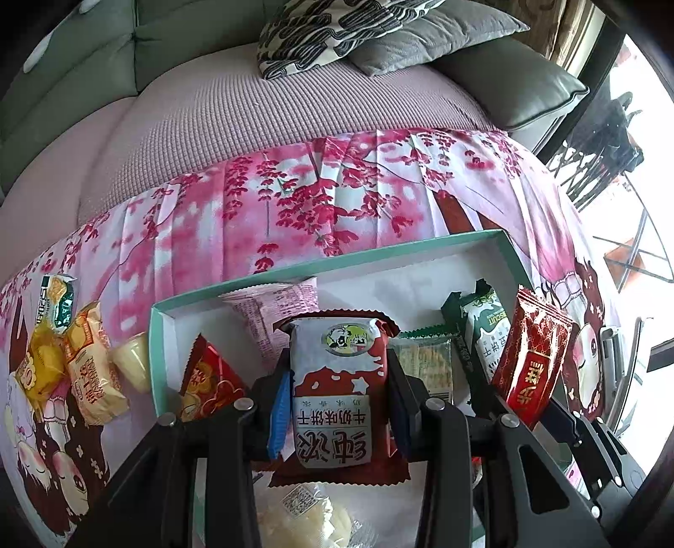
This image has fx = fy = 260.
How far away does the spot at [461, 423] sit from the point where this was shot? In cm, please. 6.6 centimeters.
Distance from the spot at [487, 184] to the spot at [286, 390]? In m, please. 0.303 meters.
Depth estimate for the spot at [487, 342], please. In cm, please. 15.5 centimeters.
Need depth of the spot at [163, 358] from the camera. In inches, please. 5.9 inches.
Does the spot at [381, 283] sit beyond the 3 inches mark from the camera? Yes.
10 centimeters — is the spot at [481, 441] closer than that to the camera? Yes.
